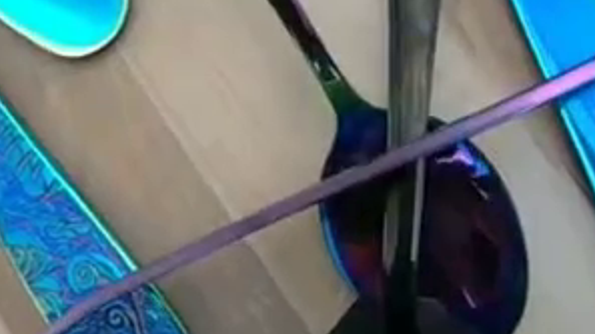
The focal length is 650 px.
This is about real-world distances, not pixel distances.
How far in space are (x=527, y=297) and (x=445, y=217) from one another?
20 mm

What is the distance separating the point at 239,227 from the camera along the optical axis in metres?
0.108

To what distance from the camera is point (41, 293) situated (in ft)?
0.358

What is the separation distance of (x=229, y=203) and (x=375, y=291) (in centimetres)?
2.8

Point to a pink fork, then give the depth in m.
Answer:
(545, 93), 0.108 m

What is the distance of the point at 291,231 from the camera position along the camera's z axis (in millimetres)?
109

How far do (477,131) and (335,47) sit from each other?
2.8 cm

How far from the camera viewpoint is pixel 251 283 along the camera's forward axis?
0.356ft

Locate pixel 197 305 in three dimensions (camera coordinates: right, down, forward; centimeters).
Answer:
(-1.7, 2.3, 10.9)

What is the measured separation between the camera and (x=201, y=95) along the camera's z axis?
113mm

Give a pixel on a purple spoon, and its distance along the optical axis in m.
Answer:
(445, 241), 0.103 m

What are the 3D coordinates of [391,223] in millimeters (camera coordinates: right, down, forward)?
(15, 9, 104)

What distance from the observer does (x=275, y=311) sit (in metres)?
0.108

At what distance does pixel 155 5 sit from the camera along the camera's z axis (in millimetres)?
115

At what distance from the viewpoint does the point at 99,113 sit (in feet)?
0.373

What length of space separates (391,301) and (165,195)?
42 millimetres
